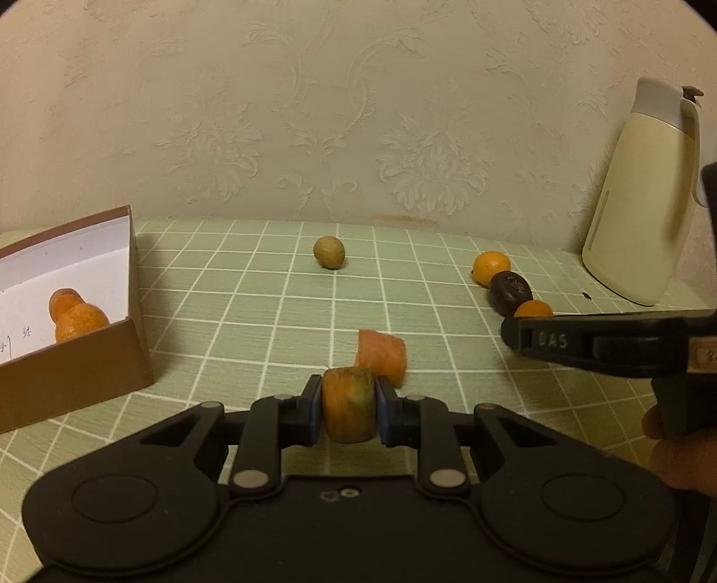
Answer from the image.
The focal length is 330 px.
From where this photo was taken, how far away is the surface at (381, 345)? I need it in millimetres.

Roughly 171 millimetres from the viewpoint.

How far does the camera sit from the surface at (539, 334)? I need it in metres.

About 0.137 metres.

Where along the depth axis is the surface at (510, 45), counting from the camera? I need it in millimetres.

Roughly 257 millimetres from the viewpoint.

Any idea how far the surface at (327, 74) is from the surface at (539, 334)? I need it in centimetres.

The distance is about 31.5 centimetres.

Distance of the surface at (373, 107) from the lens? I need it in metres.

Around 0.310 metres.

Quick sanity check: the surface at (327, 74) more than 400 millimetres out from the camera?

no

